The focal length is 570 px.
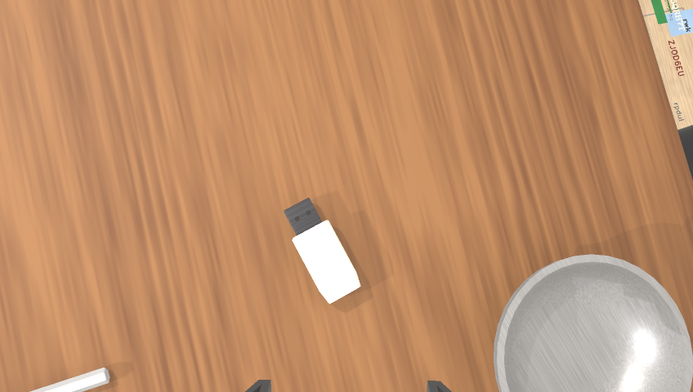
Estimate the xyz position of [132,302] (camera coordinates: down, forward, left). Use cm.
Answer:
(4.4, 23.3, 8.7)

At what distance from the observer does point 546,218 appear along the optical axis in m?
0.26

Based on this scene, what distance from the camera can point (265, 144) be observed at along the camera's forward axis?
9.76 inches

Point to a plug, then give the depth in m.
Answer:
(322, 251), 0.235 m

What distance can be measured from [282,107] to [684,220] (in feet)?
0.64

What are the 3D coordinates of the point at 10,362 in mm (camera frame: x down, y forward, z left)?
(66, 225, 133)

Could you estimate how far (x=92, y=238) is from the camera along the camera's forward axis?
0.23 m

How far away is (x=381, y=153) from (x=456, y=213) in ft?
0.14

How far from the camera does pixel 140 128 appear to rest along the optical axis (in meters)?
0.24

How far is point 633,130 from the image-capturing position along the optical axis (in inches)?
10.68

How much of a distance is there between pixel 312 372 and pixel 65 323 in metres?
0.10

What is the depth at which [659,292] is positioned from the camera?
0.769 feet

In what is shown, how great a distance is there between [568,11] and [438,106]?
82 millimetres

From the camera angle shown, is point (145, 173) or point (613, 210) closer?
point (145, 173)

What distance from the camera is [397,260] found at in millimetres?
249

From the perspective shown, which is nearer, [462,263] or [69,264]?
[69,264]

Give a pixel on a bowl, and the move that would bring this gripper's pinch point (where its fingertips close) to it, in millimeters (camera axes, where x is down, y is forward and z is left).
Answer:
(592, 331), offset (4, 88, -108)

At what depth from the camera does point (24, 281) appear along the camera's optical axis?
22.9 centimetres
